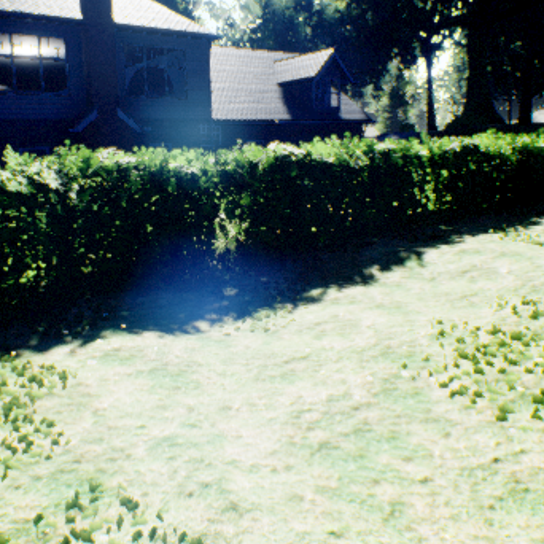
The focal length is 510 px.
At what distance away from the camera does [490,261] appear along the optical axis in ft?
34.9

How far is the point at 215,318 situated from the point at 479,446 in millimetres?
4144

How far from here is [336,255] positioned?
1121 cm

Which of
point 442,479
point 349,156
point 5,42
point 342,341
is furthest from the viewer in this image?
point 5,42

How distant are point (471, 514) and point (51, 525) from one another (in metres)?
2.84

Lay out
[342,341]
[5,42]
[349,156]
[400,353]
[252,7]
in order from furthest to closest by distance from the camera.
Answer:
1. [252,7]
2. [5,42]
3. [349,156]
4. [342,341]
5. [400,353]

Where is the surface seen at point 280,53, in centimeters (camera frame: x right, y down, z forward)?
(49, -1306, 2925)

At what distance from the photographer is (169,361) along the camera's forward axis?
5.97 meters

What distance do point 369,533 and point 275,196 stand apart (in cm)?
766

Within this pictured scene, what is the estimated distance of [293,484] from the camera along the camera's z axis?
13.3ft

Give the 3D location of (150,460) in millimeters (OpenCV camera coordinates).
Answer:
(-966, 1441, 4066)

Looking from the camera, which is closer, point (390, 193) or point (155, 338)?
point (155, 338)

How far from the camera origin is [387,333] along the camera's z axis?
7.14 metres

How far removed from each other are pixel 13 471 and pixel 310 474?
2281 millimetres

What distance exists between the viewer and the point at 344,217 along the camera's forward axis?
13432 millimetres

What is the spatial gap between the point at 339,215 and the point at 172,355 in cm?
702

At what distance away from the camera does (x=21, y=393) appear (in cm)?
503

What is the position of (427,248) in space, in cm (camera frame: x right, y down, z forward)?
(326, -58, 1156)

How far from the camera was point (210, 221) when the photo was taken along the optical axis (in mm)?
9862

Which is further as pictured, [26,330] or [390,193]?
[390,193]

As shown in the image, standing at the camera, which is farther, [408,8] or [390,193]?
[408,8]

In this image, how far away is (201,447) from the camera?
169 inches

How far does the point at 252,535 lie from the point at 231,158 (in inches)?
314
